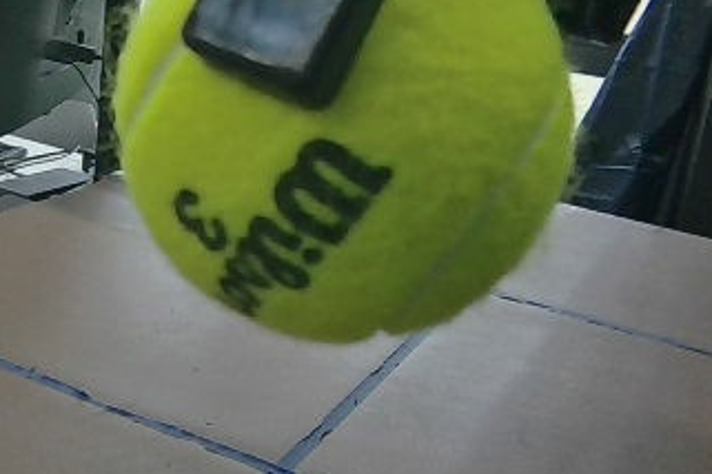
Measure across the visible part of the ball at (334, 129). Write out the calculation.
Actual span ≈ 6.2 cm
Opposite edges: (121, 148), (570, 110)
Span in the image = √((570 - 121)² + (148 - 110)²) = 451 px
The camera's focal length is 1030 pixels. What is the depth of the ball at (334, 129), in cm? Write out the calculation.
Distance = focal length · actual span / span in the image = 1030 · 6.2 / 451 = 14.2 cm
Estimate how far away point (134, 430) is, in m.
0.604
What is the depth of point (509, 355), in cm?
78.6
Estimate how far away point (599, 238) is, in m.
1.157
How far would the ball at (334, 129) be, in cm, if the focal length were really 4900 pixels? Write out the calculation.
Distance = focal length · actual span / span in the image = 4900 · 6.2 / 451 = 67.4 cm
